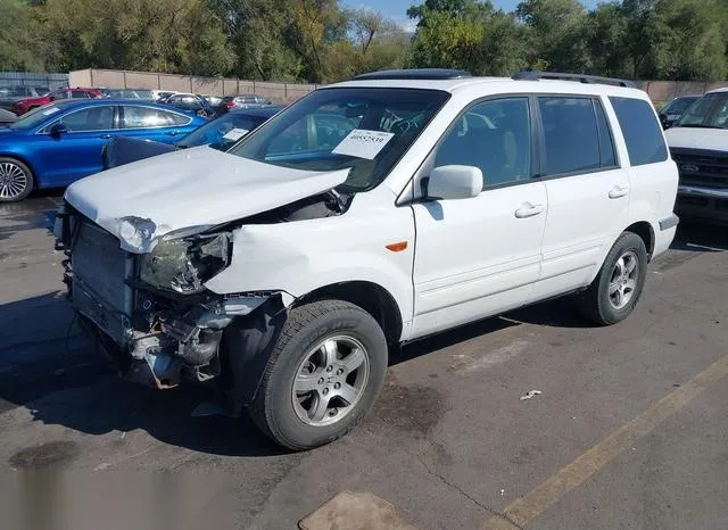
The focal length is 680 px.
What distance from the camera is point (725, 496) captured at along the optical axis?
335 cm

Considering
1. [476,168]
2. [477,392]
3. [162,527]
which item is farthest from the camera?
[477,392]

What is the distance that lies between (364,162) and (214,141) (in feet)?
17.8

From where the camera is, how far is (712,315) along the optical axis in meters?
6.00

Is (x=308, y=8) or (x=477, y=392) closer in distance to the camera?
(x=477, y=392)

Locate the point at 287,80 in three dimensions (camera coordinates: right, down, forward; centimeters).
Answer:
(-657, -1583, 5806)

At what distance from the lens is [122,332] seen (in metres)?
3.30

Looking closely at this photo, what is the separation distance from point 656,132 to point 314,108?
3.02 m

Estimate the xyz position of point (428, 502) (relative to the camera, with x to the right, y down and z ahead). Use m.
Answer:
(0.31, 1.13, 3.22)

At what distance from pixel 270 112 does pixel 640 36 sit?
169 ft

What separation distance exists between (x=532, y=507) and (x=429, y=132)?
2.07 meters

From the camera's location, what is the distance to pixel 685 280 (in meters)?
7.15

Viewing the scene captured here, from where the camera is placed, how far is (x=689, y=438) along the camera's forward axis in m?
3.88

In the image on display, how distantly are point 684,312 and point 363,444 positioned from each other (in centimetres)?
378

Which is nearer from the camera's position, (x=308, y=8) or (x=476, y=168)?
(x=476, y=168)

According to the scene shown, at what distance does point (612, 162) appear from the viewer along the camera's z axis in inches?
203

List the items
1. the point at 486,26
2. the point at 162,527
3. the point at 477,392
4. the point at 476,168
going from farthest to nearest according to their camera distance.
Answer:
the point at 486,26 > the point at 477,392 > the point at 476,168 > the point at 162,527

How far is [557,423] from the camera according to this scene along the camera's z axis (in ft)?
13.1

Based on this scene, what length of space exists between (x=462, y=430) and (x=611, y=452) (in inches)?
32.0

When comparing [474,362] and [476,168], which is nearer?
[476,168]

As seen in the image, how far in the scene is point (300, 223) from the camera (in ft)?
10.9

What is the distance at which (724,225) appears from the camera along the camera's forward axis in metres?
8.73

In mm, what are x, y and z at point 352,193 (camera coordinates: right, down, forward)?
(-65, -385, 3670)
